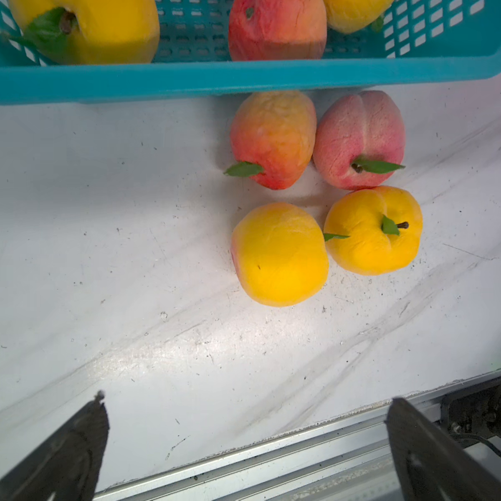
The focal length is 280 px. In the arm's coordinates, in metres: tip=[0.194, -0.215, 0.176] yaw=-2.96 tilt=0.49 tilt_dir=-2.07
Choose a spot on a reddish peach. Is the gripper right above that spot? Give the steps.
Reddish peach: at (362, 127)
Where the gripper would land: (179, 295)
Offset right in the picture: about 0.129 m
Offset up in the picture: about 0.126 m
Picture right, in the arm's axes = (cos(yaw), sin(yaw)) = (cos(-2.96), sin(-2.96)) = (-0.984, -0.181)
Picture up, in the arm's axes = (-sin(yaw), cos(yaw)) = (0.181, -0.984)
Move = offset right * picture right + offset up * picture up = 0.129 * (-0.984, -0.181) + 0.126 * (0.181, -0.984) = (-0.104, -0.147) m
Goal = tip + move = (0.194, -0.215) + (-0.104, -0.147) = (0.090, -0.362) m
Distance to move = sqrt((-0.104)^2 + (-0.147)^2) = 0.180 m
Lined up (within 0.02 m)? 0.180 >= 0.02, so no
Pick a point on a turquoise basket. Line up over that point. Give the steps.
Turquoise basket: at (442, 40)
Where the gripper would land: (179, 295)
Offset right in the picture: about 0.206 m
Offset up in the picture: about 0.198 m
Picture right, in the arm's axes = (cos(yaw), sin(yaw)) = (cos(-2.96), sin(-2.96)) = (-0.984, -0.181)
Picture up, in the arm's axes = (-sin(yaw), cos(yaw)) = (0.181, -0.984)
Move = offset right * picture right + offset up * picture up = 0.206 * (-0.984, -0.181) + 0.198 * (0.181, -0.984) = (-0.167, -0.232) m
Goal = tip + move = (0.194, -0.215) + (-0.167, -0.232) = (0.027, -0.447) m
Distance to move = sqrt((-0.167)^2 + (-0.232)^2) = 0.286 m
Lined up already (within 0.02 m)? 0.286 >= 0.02, so no
